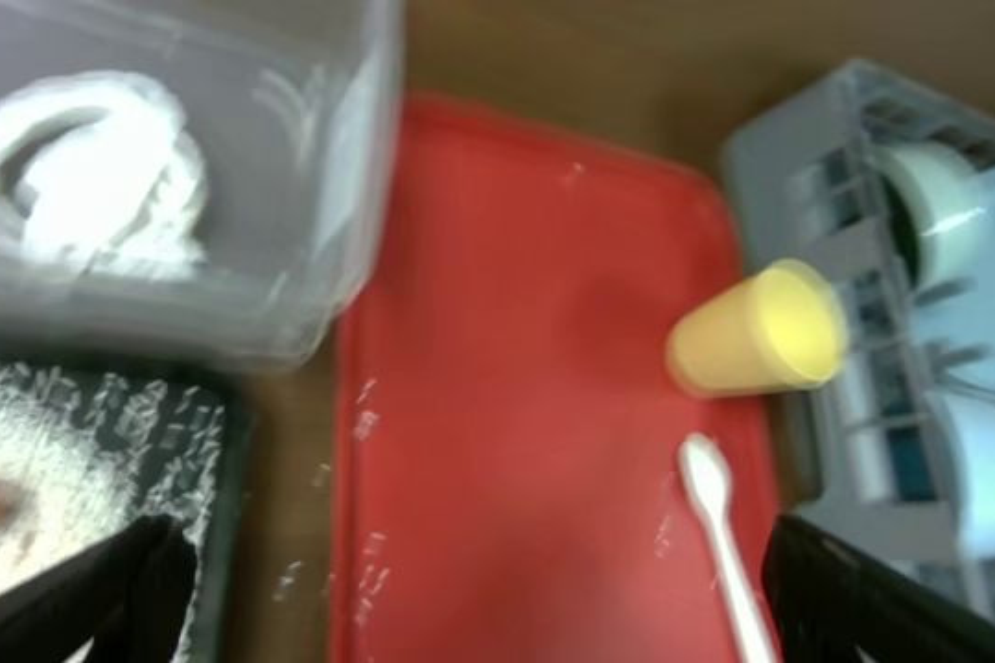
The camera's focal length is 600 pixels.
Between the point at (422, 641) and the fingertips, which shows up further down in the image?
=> The point at (422, 641) is further down in the image.
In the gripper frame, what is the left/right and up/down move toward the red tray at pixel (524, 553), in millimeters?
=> To center the red tray at pixel (524, 553) on the tool axis, the gripper moves 26 millimeters right and 179 millimeters down.
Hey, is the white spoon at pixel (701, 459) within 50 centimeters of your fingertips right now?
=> yep
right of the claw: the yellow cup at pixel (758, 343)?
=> yep
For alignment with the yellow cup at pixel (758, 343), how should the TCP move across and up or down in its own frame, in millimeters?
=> In the end effector's frame, pointing the fingers straight at the yellow cup at pixel (758, 343) calls for a shift of 154 millimeters right and 76 millimeters down.
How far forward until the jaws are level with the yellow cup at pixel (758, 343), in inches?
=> The along-axis distance from the fingertips to the yellow cup at pixel (758, 343) works out to 8.7 inches.
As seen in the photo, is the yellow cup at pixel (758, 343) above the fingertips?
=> Yep.
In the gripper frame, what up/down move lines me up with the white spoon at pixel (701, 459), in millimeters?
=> For the arm to point straight at the white spoon at pixel (701, 459), its up/down shift in the end effector's frame is 175 millimeters down.
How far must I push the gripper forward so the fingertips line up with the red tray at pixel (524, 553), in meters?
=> The red tray at pixel (524, 553) lies ahead of the gripper tips, along the gripper axis, by 0.170 meters.
